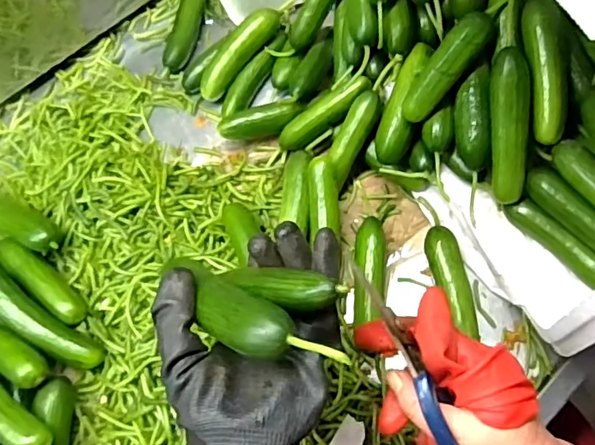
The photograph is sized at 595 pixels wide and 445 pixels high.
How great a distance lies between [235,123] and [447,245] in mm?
236

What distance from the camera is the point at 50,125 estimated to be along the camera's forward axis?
1.860 ft

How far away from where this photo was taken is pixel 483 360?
30.1 cm

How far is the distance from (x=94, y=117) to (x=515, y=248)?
0.444 meters

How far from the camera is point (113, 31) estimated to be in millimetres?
613

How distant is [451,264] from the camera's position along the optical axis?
0.444 meters

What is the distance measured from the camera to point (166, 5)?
0.616 m

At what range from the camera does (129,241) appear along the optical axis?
1.630 feet

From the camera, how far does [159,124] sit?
565 mm

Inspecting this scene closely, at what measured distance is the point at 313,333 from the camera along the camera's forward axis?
310mm

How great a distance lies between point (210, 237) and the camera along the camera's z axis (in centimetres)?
49.3

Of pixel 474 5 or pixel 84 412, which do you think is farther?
pixel 84 412

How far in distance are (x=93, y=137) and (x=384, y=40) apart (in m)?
0.311

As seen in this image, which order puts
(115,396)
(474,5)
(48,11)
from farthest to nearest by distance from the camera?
(48,11) > (115,396) > (474,5)

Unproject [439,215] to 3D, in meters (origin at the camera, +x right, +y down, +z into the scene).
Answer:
(0.139, -0.007, 0.489)

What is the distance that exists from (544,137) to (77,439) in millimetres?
461

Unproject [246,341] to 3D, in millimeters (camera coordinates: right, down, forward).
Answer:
(-26, 63, 281)

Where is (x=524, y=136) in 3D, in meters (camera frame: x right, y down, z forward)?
(0.182, -0.069, 0.391)

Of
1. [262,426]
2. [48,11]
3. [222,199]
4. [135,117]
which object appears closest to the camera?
[262,426]

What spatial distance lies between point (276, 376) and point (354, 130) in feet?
0.840

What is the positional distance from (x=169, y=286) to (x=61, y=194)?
271 millimetres

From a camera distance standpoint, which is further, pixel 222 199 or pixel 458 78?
pixel 222 199
